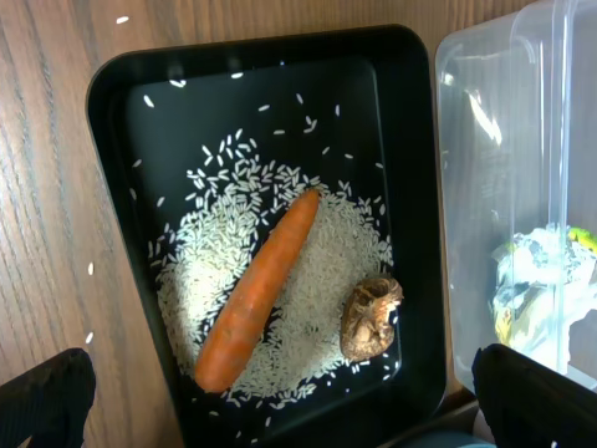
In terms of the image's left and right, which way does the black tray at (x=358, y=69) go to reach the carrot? left
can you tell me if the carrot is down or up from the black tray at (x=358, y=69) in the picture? down
